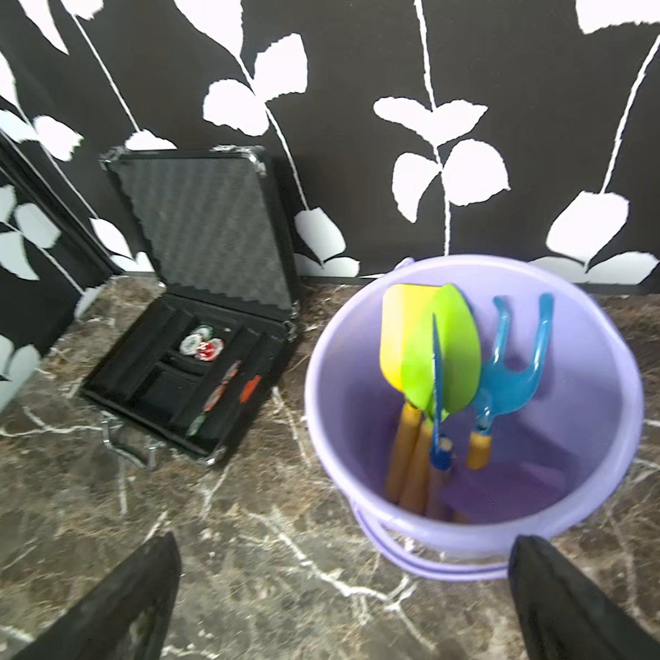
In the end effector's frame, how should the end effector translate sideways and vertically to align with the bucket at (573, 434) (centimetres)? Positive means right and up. +17.7, -9.9
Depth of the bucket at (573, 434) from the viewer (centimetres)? 28.3
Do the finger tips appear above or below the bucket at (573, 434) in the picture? below
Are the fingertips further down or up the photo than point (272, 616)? up
